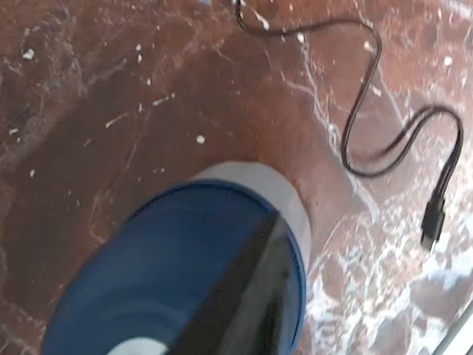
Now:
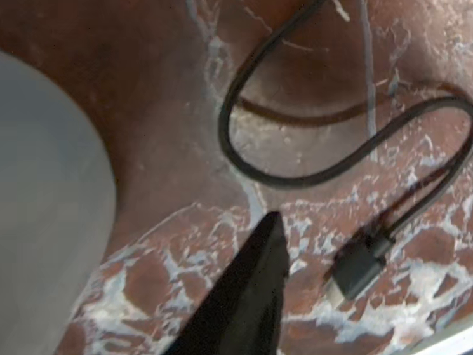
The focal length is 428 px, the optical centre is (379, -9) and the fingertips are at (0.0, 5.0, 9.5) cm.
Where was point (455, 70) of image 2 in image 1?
[436, 98]
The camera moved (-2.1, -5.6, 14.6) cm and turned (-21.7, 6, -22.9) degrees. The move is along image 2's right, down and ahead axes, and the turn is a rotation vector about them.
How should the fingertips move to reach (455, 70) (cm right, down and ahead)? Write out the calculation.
In image 1: (436, 98)
Lens distortion: small
Without the rotation = (436, 98) rotated by (21.7, -6, 22.9) degrees = (378, -58)
Parallax in y = -58 - 70 = -128 px
Pixels from centre = -58 - (-9) = -49 px
Depth = (focal length × move down - pixels from centre × move ahead) / parallax = (428 × (-5.6) - (-49) × 14.6) / (-128) = (-2396.8 - (-715.4)) / (-128) = -1681.4 / (-128) = 13.1 cm
Right of the camera ≈ 2.3 cm
Down from the camera ≈ 2.2 cm
Offset = (right, down, depth) - fingertips = (2.3, 2.2, 13.1) - (0.0, 5.0, 9.5) = (2.3, -2.8, 3.6) cm
Between the fingers? no
